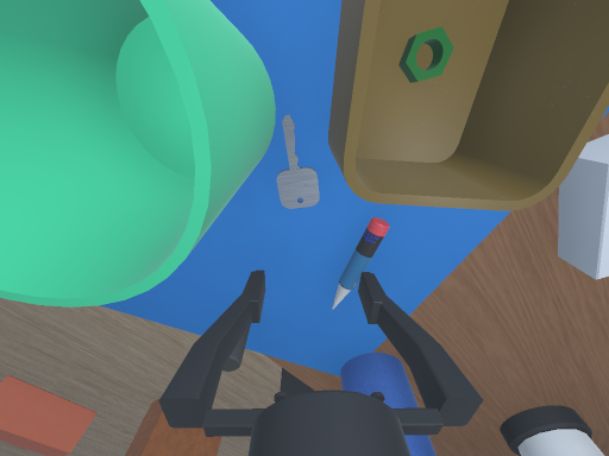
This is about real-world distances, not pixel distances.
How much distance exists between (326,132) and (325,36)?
0.045m

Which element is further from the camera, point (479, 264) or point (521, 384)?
point (521, 384)

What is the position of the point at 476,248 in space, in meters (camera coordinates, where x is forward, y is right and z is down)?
(0.180, 0.130, 0.016)

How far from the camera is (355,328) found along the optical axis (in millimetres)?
222

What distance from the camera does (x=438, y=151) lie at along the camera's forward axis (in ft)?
0.469

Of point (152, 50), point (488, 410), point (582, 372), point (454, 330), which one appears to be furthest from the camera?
point (488, 410)

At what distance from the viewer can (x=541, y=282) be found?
0.639ft

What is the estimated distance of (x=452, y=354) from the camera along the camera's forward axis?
240 mm

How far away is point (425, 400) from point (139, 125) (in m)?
0.207

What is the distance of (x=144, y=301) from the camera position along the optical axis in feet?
0.678

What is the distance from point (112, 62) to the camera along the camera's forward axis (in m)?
0.119

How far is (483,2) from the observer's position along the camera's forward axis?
0.111 metres

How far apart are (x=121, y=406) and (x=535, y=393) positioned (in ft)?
9.137

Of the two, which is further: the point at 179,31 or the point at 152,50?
the point at 152,50

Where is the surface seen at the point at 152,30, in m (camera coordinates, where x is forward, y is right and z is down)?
(0.116, -0.074, -0.097)

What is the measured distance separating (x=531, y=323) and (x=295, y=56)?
0.958 ft

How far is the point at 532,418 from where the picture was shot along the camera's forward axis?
0.282 m
